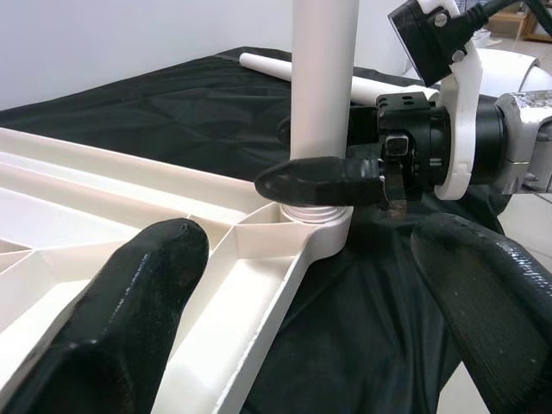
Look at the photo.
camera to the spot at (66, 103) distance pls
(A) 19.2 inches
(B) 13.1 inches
A
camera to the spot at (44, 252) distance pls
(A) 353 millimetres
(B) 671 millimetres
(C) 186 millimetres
C
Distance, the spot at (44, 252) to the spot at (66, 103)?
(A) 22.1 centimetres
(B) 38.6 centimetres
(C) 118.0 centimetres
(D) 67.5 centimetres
B
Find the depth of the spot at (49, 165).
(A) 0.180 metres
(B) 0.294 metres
B
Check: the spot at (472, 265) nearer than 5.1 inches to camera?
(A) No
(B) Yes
B
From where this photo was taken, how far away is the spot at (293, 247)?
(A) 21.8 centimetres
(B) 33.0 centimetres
A
